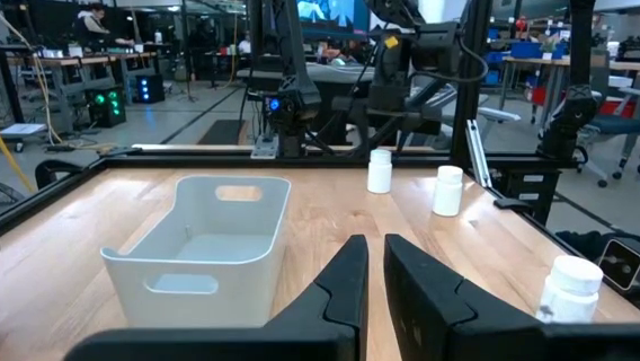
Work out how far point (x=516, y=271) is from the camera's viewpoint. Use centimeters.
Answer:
42.3 cm
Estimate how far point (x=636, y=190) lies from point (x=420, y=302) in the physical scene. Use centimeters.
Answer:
364.2 cm
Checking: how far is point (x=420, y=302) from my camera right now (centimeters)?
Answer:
7.1 cm
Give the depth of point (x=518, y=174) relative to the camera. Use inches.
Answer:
31.0 in
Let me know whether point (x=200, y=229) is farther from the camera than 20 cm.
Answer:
yes
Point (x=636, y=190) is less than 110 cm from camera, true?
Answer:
no
